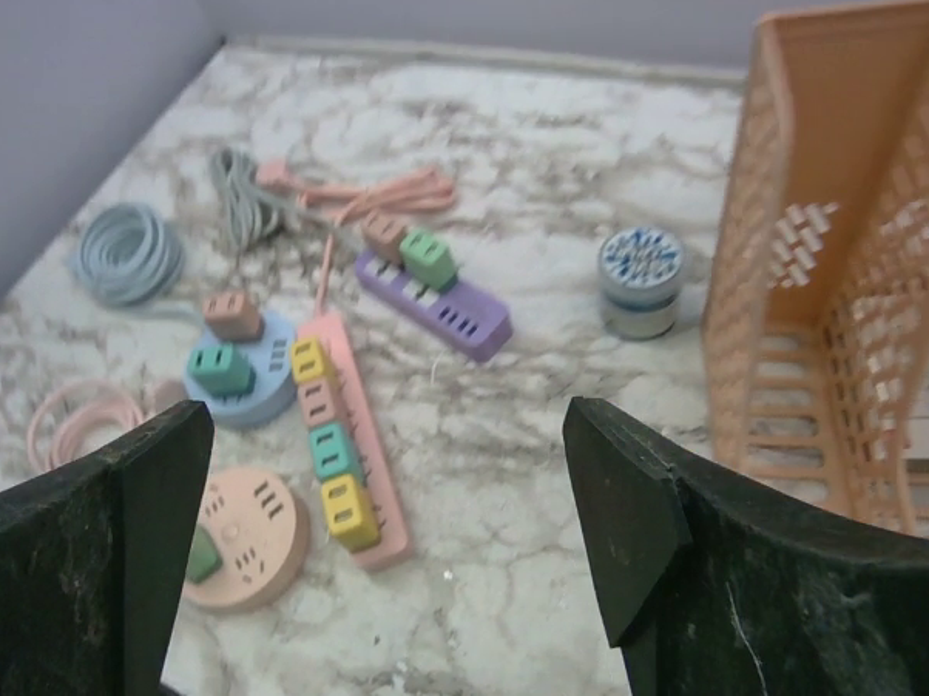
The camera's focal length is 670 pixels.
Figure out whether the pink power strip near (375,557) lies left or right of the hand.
Left!
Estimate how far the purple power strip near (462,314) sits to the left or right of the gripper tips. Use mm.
46 mm right to line up with the purple power strip near (462,314).
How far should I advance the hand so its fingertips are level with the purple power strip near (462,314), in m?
That'd be 0.291 m.
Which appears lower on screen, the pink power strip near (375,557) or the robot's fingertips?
In the shot, the pink power strip near (375,557) appears lower than the robot's fingertips.
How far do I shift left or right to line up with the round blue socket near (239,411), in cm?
Should be 14.4 cm left.
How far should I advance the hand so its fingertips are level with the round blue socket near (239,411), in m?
Approx. 0.231 m.
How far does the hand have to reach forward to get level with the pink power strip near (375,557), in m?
Approximately 0.097 m.
